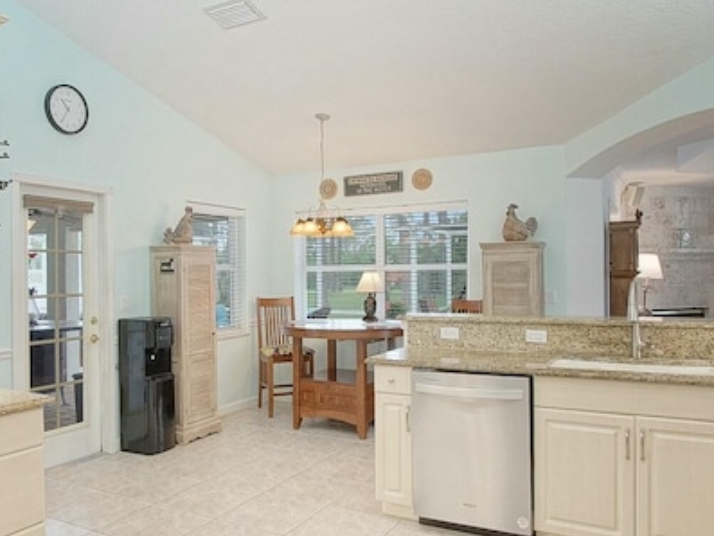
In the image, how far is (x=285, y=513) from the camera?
3401 millimetres

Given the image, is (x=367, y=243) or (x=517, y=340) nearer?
(x=517, y=340)

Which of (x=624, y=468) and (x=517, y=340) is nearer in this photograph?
(x=624, y=468)

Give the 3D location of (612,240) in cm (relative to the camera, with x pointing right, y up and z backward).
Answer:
(277, 31, -683)

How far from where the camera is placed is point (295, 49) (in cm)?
419

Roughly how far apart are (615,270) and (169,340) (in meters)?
4.85

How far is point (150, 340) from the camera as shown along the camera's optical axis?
440 cm

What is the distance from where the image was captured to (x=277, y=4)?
12.1 ft

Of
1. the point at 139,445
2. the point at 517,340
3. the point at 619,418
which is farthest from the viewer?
the point at 139,445

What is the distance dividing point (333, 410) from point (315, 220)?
1.64m

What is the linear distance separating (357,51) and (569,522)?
314 centimetres

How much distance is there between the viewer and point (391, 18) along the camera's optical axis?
379cm

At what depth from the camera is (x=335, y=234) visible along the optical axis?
16.5 ft

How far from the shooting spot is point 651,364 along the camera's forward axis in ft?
10.2

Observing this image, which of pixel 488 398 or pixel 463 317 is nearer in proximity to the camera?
pixel 488 398

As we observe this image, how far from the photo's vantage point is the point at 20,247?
3816 mm

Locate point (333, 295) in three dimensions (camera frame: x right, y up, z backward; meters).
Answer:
(-0.28, -0.31, -6.73)

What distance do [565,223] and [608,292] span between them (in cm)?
146

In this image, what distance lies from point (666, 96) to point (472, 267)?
2194 mm

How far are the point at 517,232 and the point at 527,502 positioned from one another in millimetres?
2887

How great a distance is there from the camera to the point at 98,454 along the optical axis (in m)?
4.42

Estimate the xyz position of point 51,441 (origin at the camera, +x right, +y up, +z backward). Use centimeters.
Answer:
(-216, -123, -407)

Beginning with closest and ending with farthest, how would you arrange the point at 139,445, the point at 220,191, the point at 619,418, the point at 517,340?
the point at 619,418 < the point at 517,340 < the point at 139,445 < the point at 220,191
